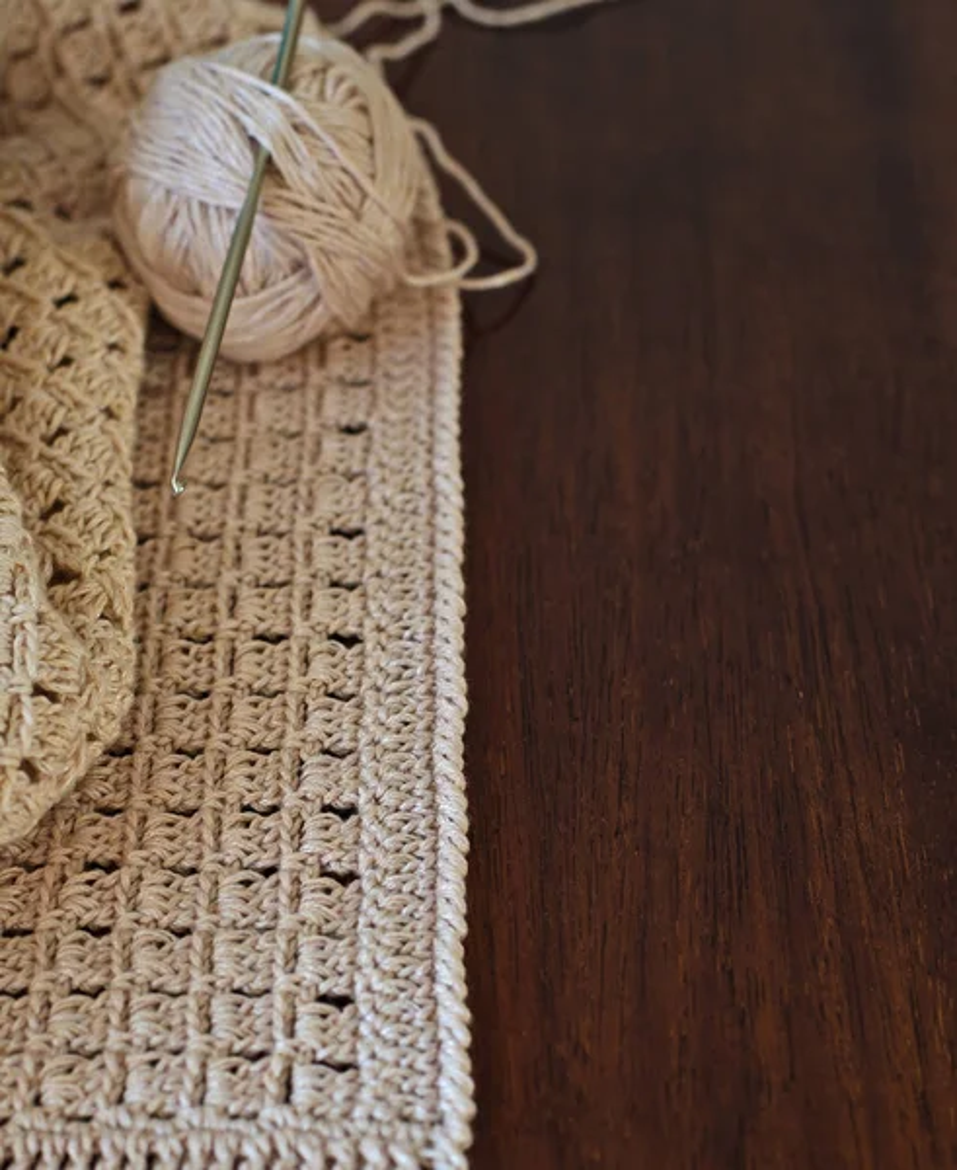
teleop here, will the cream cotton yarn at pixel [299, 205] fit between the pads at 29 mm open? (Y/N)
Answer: N
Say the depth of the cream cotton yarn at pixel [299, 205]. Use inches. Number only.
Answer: 15
